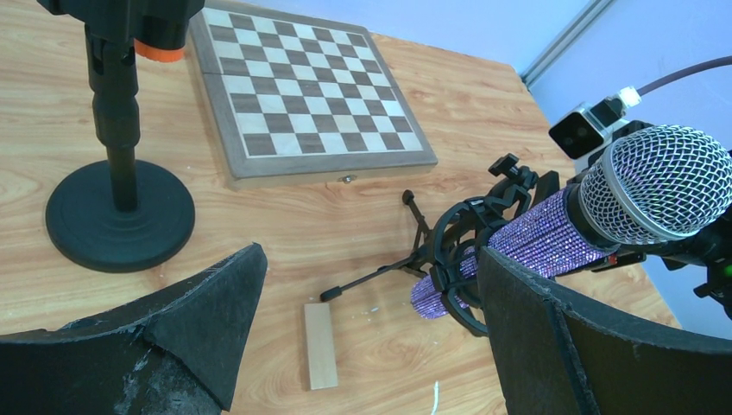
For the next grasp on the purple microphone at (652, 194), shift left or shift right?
right
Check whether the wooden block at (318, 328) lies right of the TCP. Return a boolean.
False
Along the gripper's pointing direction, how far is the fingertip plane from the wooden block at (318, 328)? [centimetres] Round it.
5
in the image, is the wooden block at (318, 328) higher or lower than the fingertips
Lower
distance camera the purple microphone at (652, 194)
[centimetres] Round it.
16
